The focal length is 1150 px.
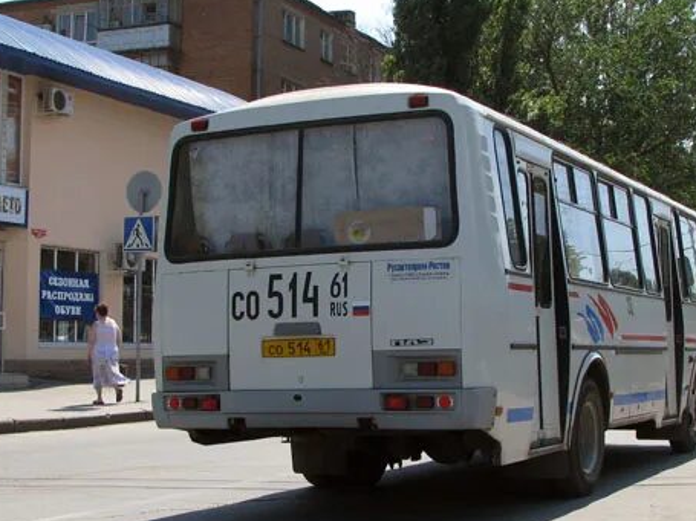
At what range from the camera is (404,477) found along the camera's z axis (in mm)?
10980

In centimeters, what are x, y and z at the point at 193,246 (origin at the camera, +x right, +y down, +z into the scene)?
(-113, -10, 847)

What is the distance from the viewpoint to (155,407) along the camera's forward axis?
837 centimetres

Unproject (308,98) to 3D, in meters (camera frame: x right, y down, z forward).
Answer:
(-0.28, -1.16, 8.24)

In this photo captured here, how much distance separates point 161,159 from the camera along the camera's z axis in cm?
2835

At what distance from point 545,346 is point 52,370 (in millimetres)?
17809

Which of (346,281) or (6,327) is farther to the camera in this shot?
(6,327)

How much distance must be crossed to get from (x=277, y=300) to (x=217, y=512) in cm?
190

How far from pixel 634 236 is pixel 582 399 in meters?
2.63

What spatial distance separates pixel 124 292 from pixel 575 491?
1940cm

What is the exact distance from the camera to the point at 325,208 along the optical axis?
8.00 metres

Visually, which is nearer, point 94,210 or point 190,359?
point 190,359

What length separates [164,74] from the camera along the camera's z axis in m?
30.5

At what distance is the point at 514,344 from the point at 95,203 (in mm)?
19575

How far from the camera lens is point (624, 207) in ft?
36.4

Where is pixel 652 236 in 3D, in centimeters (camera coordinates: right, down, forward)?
(324, -26, 1203)

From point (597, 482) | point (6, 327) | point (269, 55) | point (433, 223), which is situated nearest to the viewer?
point (433, 223)

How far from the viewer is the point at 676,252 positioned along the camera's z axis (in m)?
13.0

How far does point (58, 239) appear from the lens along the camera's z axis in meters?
24.9

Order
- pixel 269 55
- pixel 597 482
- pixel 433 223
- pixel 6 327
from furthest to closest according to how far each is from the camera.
1. pixel 269 55
2. pixel 6 327
3. pixel 597 482
4. pixel 433 223

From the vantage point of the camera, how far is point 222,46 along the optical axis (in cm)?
4495

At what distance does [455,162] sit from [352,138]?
0.81 meters
